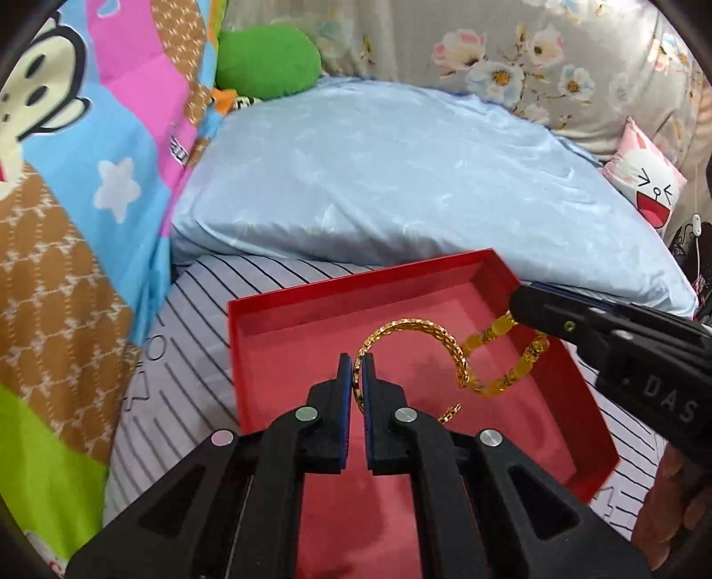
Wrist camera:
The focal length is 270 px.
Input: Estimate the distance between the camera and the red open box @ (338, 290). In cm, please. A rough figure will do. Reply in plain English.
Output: I'd say 21 centimetres.
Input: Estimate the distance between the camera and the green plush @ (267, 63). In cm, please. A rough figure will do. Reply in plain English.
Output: I'd say 52 centimetres.
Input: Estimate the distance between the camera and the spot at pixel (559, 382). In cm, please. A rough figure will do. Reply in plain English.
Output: I'd say 18 centimetres.
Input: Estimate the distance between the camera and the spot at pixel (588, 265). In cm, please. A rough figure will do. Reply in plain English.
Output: I'd say 28 centimetres.
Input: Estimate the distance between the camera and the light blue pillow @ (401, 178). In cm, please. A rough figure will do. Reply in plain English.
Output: I'd say 33 centimetres.
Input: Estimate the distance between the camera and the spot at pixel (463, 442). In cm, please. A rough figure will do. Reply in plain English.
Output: I'd say 7 centimetres.
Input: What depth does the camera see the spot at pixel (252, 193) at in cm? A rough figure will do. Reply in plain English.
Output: It's about 28 centimetres away.
